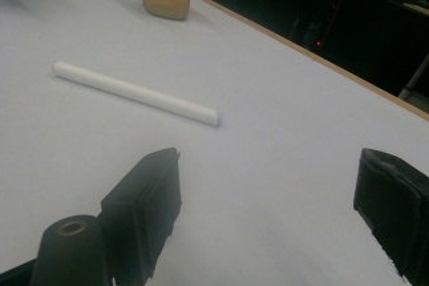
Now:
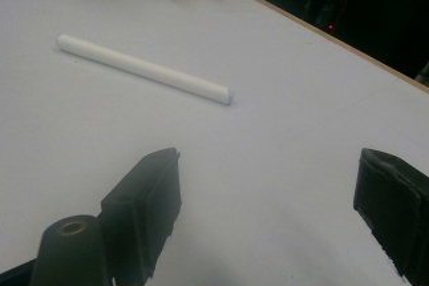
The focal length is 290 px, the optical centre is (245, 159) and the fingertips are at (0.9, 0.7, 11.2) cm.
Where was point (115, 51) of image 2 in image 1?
[109, 77]
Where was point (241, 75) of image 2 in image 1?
[229, 97]
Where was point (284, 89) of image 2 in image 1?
[272, 110]
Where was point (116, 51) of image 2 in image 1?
[110, 77]
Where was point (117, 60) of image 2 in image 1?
[111, 86]
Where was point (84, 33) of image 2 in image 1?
[79, 60]
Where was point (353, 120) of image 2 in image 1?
[339, 138]
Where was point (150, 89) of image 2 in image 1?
[143, 113]
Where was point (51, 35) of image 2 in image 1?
[47, 62]
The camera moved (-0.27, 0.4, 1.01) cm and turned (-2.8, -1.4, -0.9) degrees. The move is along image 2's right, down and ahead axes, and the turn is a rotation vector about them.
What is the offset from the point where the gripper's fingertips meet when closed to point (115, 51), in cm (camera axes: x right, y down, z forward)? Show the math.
Match in image 1: (109, 77)
Lens distortion: small
Corrected for the turn = (109, 77) rotated by (2.8, 1.4, 0.9) degrees = (117, 60)
Shift in y = 60 − 51 = 9 px, too small to triangulate
Estimated depth ≈ 22.9 cm
Right of the camera = (x − centre x) × depth / focal length = (115 − 245) × 22.9 / 290 = -10.3 cm
Down from the camera = (y − centre y) × depth / focal length = (51 − 159) × 22.9 / 290 = -8.5 cm
Offset = (right, down, depth) − fingertips = (-10.3, -8.5, 22.9) − (0.9, 0.7, 11.2) = (-11.2, -9.2, 11.7) cm
Would the fingertips close on that exact spot? no
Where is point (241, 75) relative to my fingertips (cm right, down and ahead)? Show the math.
Match in image 1: (229, 97)
Lens distortion: small
Corrected for the turn = (229, 97) rotated by (2.8, 1.4, 0.9) degrees = (237, 82)
Shift in y = 82 − 75 = 7 px, too small to triangulate
Estimated depth ≈ 27.9 cm
Right of the camera = (x − centre x) × depth / focal length = (241 − 245) × 27.9 / 290 = -0.4 cm
Down from the camera = (y − centre y) × depth / focal length = (75 − 159) × 27.9 / 290 = -8.1 cm
Offset = (right, down, depth) − fingertips = (-0.4, -8.1, 27.9) − (0.9, 0.7, 11.2) = (-1.3, -8.8, 16.7) cm
Would the fingertips close on that exact spot? no
